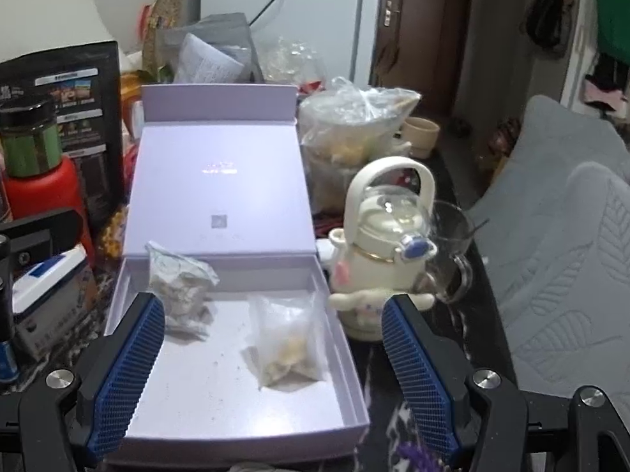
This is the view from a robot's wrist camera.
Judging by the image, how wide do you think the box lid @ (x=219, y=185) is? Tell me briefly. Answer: About 8.7 inches.
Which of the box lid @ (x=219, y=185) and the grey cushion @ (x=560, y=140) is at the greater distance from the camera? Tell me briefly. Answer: The grey cushion lies farther out.
